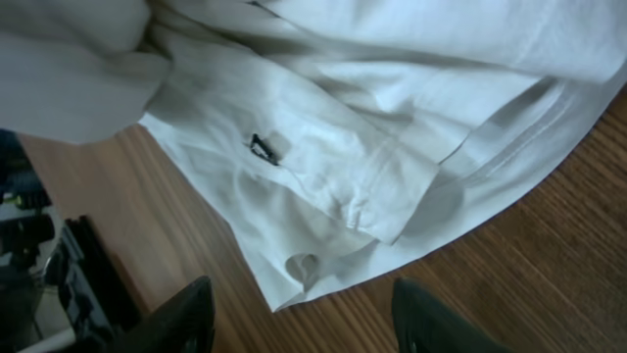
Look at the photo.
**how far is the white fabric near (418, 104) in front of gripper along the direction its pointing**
around 5.2 cm

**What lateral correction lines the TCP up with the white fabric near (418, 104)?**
4.2 cm to the right

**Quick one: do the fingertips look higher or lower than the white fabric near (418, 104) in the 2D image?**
lower

